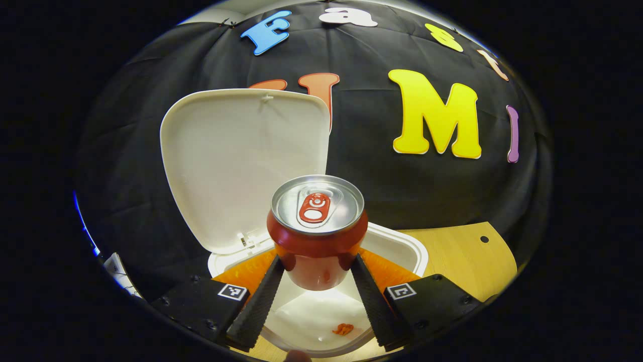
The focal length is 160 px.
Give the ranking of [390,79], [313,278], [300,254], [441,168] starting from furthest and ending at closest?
[441,168]
[390,79]
[313,278]
[300,254]

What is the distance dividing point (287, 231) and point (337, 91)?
1.484ft

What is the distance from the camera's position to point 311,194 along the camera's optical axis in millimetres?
98

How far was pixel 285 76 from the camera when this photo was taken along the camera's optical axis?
386 millimetres

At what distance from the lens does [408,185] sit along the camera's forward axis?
1.472ft

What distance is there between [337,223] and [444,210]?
0.600m

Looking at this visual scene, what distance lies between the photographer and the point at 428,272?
12.87 inches

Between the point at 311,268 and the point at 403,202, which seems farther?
the point at 403,202

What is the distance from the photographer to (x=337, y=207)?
0.298ft

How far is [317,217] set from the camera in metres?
0.086

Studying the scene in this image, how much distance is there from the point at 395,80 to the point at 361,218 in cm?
47.9

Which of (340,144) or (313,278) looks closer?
(313,278)

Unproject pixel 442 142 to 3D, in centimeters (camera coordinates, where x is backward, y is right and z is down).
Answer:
(-37.3, 37.7, -15.4)

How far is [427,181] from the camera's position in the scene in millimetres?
430

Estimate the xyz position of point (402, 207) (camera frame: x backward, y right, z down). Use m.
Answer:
(-0.486, 0.273, 0.080)

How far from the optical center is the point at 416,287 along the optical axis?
0.062 meters

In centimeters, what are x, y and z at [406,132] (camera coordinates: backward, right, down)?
(-39.0, 24.4, -17.3)

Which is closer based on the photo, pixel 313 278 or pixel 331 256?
pixel 331 256

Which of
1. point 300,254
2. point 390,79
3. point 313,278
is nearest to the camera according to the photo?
point 300,254

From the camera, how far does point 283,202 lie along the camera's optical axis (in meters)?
0.093

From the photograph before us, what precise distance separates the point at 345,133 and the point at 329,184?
36.9cm

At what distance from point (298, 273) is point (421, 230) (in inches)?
23.67

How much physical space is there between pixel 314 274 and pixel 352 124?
42.4 cm
